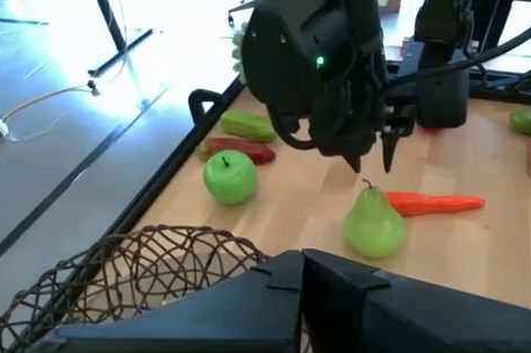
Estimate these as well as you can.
If you cut the picture in two and binned the half without the green pear, which half, left or right, did you bin?
left
If you covered the half of the photo that does show the part of the basket seen at [124, 284], which half would stay visible, right or left?
right
